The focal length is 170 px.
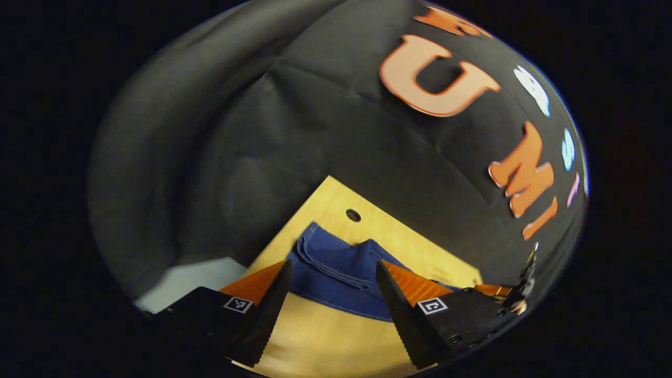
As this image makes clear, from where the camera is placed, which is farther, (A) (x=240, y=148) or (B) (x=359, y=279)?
(A) (x=240, y=148)

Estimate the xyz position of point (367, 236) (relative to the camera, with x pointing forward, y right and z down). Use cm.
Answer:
(47.0, 9.3, 15.0)

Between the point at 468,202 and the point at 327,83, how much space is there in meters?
0.665

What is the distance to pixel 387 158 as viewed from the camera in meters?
0.524

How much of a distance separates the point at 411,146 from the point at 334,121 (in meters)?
0.258

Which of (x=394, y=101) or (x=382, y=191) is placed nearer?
(x=394, y=101)

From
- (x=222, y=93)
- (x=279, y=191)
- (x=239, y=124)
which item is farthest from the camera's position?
(x=279, y=191)

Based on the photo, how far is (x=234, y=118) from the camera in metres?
0.378

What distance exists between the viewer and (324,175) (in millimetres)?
605

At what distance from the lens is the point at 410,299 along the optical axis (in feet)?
0.244

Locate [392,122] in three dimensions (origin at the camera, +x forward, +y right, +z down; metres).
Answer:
(0.453, 0.176, -0.241)

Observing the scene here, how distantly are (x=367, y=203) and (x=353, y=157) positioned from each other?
0.649ft

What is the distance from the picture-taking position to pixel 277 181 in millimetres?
567

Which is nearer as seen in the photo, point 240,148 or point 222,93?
point 222,93

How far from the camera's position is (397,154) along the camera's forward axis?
0.505m

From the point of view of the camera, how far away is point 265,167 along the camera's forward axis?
526 millimetres

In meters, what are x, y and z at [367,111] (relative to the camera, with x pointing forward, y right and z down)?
(0.456, 0.097, -0.278)

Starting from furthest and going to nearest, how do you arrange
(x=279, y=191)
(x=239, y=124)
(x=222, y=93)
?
(x=279, y=191), (x=239, y=124), (x=222, y=93)

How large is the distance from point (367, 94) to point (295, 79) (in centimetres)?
21.8

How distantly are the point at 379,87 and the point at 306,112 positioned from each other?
0.239 metres

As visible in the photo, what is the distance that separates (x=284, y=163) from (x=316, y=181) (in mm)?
146

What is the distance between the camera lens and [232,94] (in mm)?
313

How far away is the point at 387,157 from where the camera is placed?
1.710 ft
